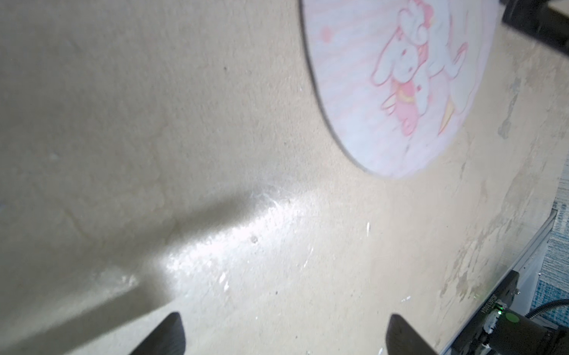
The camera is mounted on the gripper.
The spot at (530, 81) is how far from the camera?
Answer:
24.9 centimeters
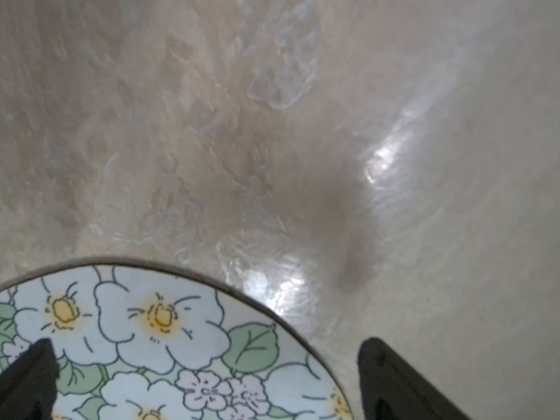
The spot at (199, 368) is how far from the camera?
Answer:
13.6 centimeters
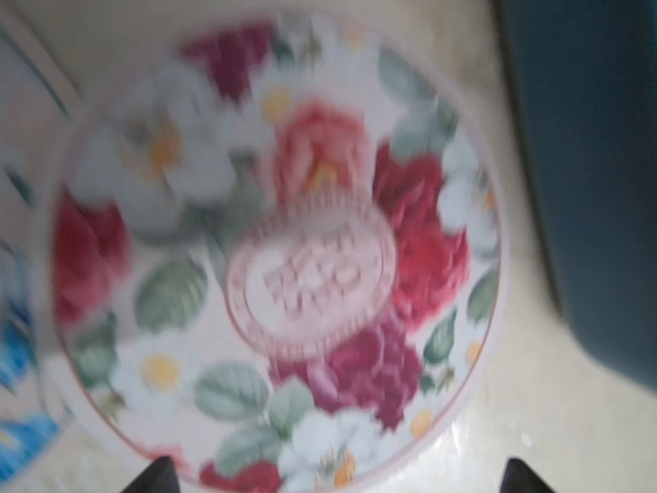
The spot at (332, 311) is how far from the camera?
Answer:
14.0 centimeters
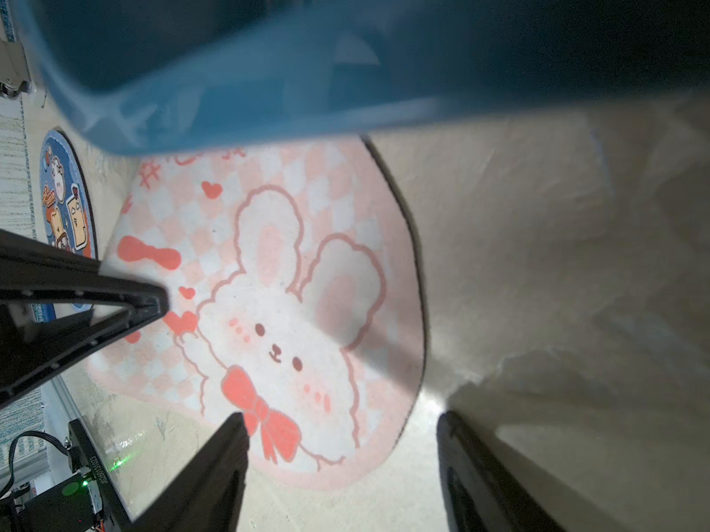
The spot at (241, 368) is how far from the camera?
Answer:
15.3 centimeters
